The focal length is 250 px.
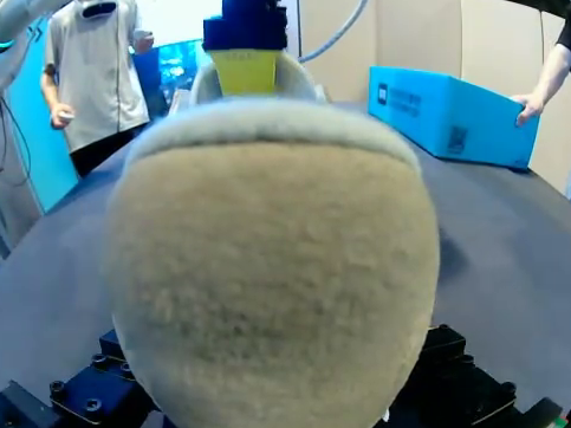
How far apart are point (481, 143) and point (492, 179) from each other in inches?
3.17

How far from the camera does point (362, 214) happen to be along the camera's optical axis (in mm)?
45

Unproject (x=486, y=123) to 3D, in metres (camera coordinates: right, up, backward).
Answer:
(0.352, 0.164, -0.309)

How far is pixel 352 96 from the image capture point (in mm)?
1754

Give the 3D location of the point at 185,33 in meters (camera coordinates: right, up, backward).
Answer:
(-0.711, 1.301, -1.329)

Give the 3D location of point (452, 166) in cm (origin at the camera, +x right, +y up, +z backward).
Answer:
(26.6, 7.9, -32.9)

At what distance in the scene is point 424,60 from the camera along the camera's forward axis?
5.151ft

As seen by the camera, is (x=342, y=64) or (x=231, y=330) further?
(x=342, y=64)

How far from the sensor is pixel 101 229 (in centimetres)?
21.8

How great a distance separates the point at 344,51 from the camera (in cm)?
155.8

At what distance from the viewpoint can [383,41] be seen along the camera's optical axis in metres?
1.528

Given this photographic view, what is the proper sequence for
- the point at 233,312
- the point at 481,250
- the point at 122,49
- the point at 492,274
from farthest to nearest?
1. the point at 122,49
2. the point at 481,250
3. the point at 492,274
4. the point at 233,312

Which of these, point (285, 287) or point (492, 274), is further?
point (492, 274)

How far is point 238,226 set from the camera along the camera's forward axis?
1.68 inches

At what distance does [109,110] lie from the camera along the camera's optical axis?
73.9cm

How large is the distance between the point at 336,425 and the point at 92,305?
0.606 ft

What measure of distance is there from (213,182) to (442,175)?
0.351 m

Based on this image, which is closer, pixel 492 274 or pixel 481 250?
pixel 492 274

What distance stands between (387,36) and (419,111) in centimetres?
176.4

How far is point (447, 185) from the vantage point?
0.274 meters

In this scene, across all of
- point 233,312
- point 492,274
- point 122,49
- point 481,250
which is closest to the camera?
point 233,312

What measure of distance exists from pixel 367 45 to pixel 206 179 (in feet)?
6.906

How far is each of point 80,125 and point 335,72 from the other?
167.2 cm
